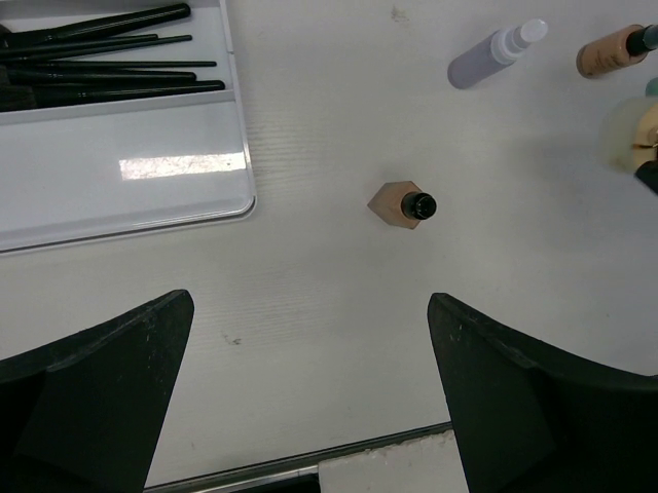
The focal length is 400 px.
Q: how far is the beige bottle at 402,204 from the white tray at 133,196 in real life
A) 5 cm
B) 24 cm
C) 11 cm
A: B) 24 cm
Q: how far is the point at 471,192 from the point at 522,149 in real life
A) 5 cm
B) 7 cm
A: B) 7 cm
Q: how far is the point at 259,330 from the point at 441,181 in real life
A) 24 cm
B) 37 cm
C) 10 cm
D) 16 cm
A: A) 24 cm
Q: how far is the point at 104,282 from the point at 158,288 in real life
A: 5 cm.
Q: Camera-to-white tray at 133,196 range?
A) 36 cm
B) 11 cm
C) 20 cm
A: A) 36 cm
